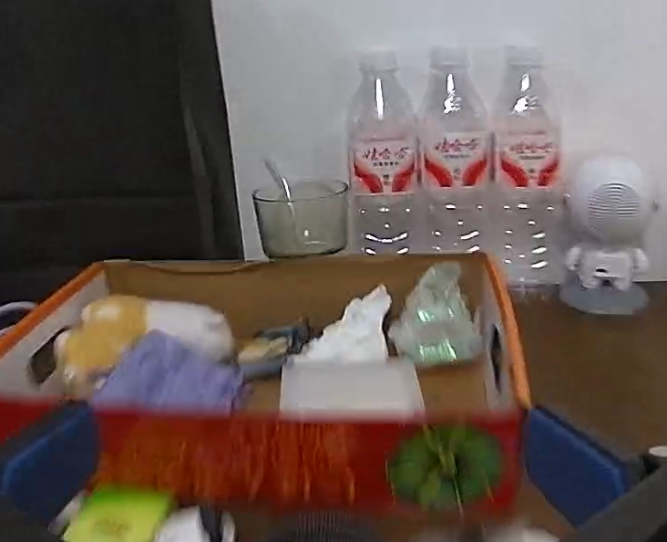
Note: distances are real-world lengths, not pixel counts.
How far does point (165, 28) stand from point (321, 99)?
0.550 ft

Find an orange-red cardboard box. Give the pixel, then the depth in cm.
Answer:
(221, 445), 33.4 cm

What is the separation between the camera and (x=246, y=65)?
60.8 cm

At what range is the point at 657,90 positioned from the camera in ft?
1.832

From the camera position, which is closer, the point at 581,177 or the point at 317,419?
the point at 317,419

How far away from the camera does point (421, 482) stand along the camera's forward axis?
12.94 inches

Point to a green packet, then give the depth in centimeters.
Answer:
(117, 527), 31.9 centimeters

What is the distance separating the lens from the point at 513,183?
55.7cm

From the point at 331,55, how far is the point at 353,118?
65 millimetres

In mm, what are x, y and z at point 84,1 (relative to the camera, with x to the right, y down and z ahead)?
(-208, -225, 508)

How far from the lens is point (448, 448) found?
0.319m

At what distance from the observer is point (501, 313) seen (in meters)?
0.424

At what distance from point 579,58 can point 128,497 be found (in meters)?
0.505

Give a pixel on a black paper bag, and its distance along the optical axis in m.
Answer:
(94,121), 0.536 m

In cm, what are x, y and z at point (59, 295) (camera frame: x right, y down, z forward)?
(-21.0, 2.0, 49.2)

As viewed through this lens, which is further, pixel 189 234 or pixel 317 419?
pixel 189 234

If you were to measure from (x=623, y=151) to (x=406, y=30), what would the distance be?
0.230 meters

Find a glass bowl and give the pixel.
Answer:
(303, 217)

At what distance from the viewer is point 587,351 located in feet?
1.645

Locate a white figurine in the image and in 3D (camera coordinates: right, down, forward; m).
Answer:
(609,231), at (0.236, -0.033, 0.546)

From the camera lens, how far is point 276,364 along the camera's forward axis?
48.6cm

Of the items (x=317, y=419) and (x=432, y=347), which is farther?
(x=432, y=347)
